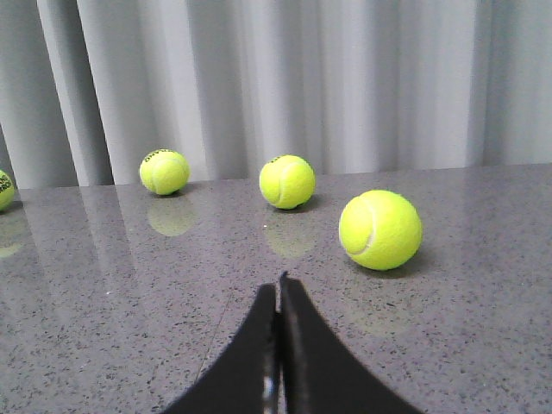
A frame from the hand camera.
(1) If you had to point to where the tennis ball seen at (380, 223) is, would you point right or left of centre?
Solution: Right
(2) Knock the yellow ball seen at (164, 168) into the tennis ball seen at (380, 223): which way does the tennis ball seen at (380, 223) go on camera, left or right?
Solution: Right
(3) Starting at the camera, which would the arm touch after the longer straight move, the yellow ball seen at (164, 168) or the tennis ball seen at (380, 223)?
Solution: The yellow ball
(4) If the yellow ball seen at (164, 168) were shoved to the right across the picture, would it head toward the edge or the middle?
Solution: The middle
